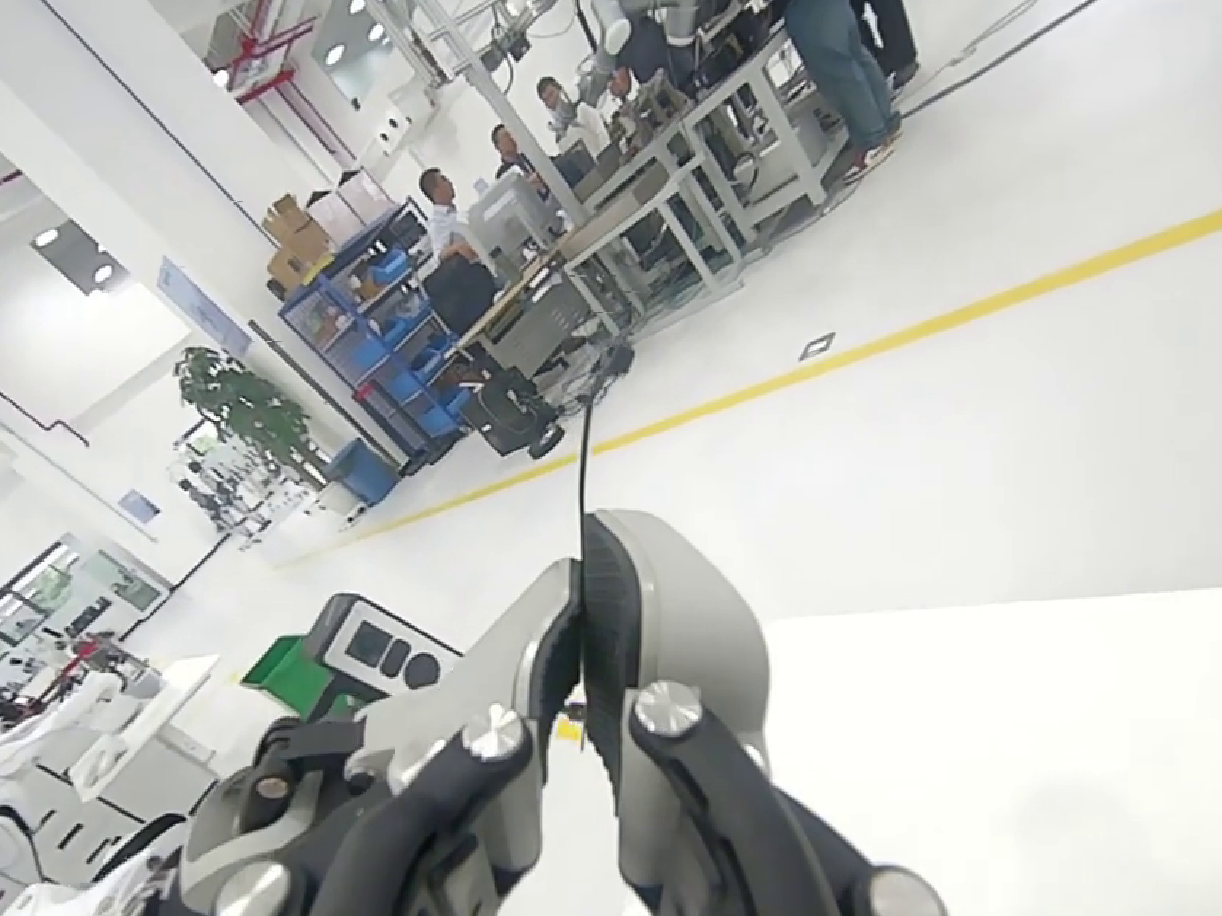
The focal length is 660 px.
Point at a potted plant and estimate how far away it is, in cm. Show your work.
Location: (241, 402)
Edge pixels: (177, 364), (324, 462)
Apparent size = √((324 - 177)² + (462 - 364)²) = 177 px
Real size ≈ 131.1 cm
Depth = focal length · real size / apparent size = 660 · 131.1 / 177 = 488.8 cm
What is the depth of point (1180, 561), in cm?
110.2
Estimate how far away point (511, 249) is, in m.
4.075
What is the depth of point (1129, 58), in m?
2.388
